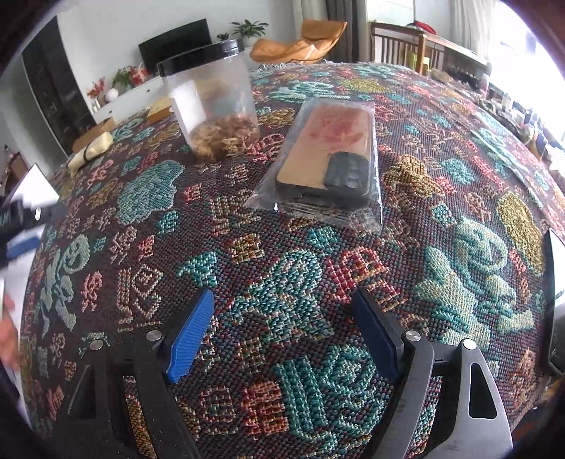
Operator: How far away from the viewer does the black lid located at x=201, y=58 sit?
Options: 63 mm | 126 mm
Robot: 126 mm
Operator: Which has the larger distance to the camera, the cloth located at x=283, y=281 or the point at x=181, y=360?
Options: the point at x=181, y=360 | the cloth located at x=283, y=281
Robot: the cloth located at x=283, y=281
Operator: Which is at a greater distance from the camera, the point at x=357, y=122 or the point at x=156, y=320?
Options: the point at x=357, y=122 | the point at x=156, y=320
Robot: the point at x=357, y=122
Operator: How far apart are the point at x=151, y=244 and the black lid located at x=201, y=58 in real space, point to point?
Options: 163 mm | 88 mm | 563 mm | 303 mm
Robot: 163 mm
